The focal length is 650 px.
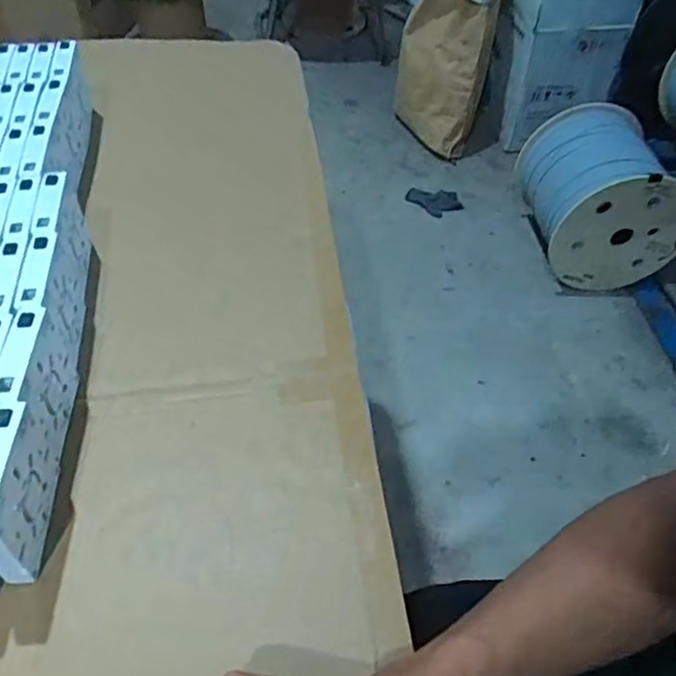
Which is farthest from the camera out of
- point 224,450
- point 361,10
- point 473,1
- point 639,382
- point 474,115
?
point 361,10

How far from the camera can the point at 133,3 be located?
2.065 metres

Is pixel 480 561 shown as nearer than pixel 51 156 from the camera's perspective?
No

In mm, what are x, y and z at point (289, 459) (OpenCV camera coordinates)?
(-37, 94, 501)

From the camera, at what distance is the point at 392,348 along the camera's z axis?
1.495m

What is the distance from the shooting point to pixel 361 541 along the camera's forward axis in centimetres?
45.0

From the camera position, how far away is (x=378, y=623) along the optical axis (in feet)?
1.345

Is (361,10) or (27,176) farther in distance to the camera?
(361,10)

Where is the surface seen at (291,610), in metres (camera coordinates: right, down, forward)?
(-0.030, 0.177, 0.422)

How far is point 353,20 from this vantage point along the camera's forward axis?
2.475 m

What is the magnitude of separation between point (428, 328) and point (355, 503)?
1.116m

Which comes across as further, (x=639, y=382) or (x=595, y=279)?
(x=595, y=279)

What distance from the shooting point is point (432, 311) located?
1601mm

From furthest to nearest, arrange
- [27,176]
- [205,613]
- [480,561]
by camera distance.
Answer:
[480,561] → [27,176] → [205,613]

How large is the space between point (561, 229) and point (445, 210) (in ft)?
1.302

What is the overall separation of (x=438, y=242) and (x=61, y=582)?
57.98 inches

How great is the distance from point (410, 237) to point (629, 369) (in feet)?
2.139

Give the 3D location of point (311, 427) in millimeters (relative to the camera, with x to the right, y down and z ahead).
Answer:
(-21, 71, 512)

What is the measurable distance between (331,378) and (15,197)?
0.315 m

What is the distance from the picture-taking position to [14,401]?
422 millimetres

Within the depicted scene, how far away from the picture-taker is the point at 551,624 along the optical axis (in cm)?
36.0

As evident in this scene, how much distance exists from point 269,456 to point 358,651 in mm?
157

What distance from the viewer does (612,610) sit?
370mm
